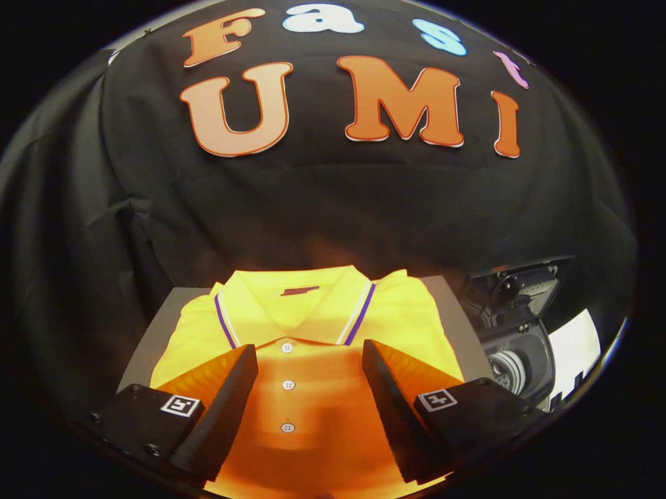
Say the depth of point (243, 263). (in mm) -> 753 millimetres.
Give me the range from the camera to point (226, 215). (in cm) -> 64.1 centimetres.
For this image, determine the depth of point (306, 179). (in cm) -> 58.9 centimetres.
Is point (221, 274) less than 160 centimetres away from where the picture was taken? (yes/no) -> Yes.
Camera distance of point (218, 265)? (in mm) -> 753 millimetres.
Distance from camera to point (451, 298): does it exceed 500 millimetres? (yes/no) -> No.
